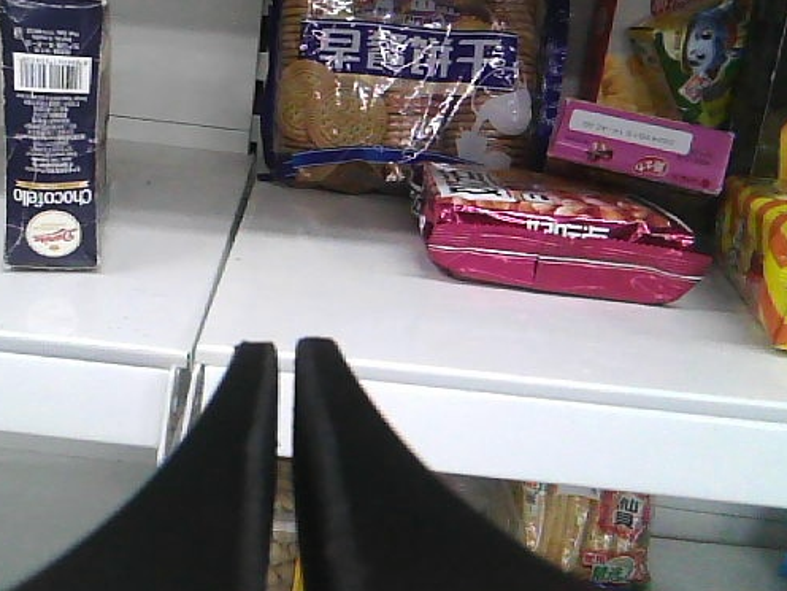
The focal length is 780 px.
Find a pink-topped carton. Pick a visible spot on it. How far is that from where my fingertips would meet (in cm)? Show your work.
Where the fingertips would meet: at (282, 396), depth ≈ 12.0 cm
Pink-topped carton: at (679, 154), depth ≈ 40.7 cm
Ahead = object depth − fingertip depth = 40.7 − 12.0 = 28.7 cm
Right of the fingertips ≈ 20.5 cm
Down from the fingertips ≈ -5.4 cm
Total distance = √(ahead² + right² + down²) = √(28.7² + 20.5² + (-5.4)²) = 35.7 cm
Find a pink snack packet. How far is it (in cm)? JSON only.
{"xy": [521, 227], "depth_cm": 36.0}
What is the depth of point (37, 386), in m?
0.29
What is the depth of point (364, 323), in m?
0.32
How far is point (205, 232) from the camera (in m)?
0.43
